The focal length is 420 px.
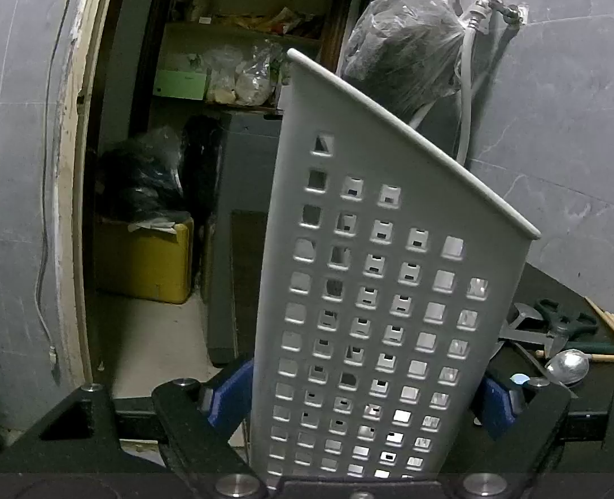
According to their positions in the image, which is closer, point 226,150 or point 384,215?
point 384,215

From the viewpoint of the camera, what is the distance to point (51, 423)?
0.081 m

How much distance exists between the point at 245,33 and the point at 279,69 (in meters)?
0.265

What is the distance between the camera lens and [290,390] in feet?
0.411

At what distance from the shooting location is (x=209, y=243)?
1555mm

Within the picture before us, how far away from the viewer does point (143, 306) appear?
1761 millimetres

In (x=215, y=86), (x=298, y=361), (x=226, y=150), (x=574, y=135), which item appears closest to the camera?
(x=298, y=361)

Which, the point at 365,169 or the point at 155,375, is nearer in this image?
the point at 365,169

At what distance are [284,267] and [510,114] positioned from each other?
0.814 m

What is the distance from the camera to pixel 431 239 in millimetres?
102

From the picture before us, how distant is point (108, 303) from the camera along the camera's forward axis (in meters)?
1.712

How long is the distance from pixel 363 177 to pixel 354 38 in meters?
0.779

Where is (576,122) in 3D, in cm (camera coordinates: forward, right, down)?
(57.6, 43.7, -21.6)

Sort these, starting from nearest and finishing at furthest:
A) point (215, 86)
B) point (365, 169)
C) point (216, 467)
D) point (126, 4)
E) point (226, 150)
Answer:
point (216, 467)
point (365, 169)
point (226, 150)
point (126, 4)
point (215, 86)

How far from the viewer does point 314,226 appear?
0.106 metres

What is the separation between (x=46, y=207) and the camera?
82.9 cm

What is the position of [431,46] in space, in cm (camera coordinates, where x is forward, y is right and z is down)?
(69.9, 22.0, -37.9)

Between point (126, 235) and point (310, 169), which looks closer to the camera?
point (310, 169)

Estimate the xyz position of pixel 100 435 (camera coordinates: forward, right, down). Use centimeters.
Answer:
(7.6, -4.5, 3.8)

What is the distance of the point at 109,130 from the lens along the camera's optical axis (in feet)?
5.998

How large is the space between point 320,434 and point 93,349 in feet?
3.782

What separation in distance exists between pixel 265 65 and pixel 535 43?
1.596m
